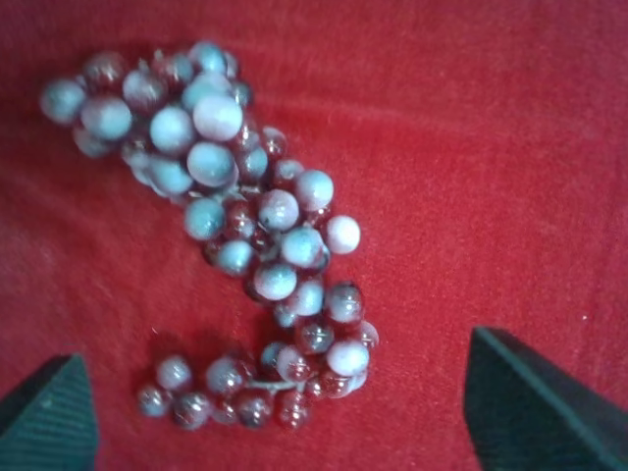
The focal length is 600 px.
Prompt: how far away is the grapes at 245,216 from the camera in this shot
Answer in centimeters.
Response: 26.3

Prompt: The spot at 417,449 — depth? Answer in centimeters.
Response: 33.0

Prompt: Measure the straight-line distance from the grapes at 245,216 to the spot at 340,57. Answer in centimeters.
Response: 10.5

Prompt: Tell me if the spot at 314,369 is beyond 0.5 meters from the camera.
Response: no

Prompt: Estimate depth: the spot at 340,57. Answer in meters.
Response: 0.310

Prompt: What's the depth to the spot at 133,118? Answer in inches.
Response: 10.0

